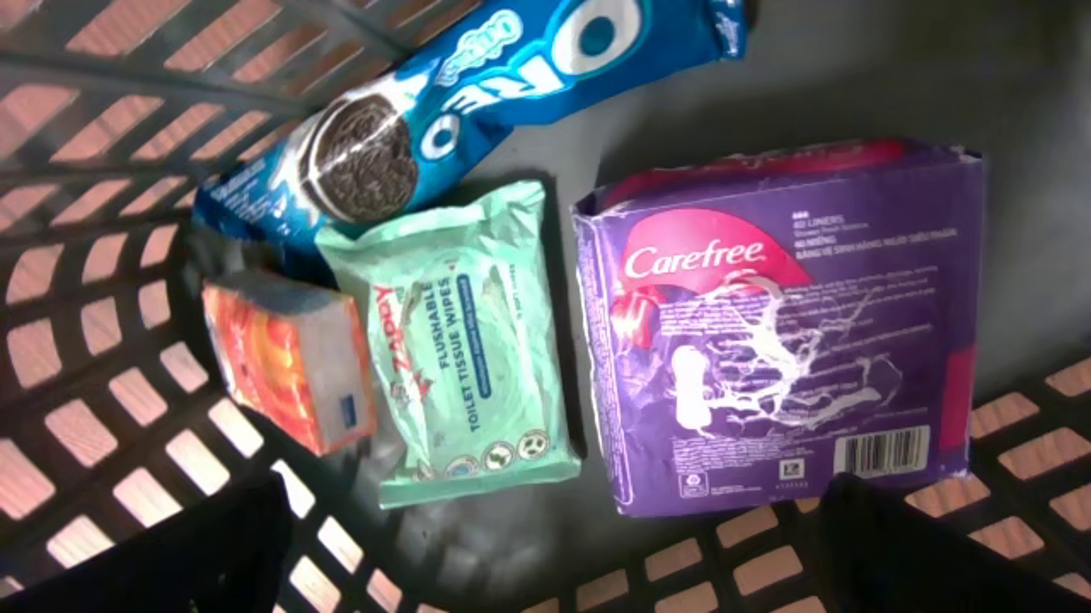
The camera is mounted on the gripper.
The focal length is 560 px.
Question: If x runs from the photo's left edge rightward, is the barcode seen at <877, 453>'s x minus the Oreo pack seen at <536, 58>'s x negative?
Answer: no

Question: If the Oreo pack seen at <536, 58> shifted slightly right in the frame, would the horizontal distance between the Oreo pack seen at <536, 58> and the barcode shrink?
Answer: yes

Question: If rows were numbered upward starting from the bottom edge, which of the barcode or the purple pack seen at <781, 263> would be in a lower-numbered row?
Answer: the barcode

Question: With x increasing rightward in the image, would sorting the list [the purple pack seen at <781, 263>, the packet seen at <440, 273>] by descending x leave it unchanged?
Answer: yes

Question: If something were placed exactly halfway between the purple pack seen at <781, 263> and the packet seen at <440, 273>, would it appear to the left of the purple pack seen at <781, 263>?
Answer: yes

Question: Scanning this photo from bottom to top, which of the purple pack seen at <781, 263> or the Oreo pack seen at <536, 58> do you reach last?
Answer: the Oreo pack

